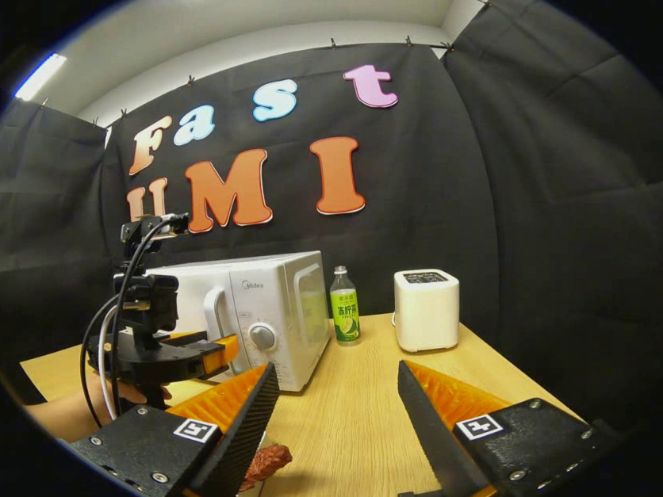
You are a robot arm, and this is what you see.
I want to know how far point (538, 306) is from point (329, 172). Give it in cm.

82.2

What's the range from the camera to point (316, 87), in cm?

77.3

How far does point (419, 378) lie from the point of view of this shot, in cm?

11.7

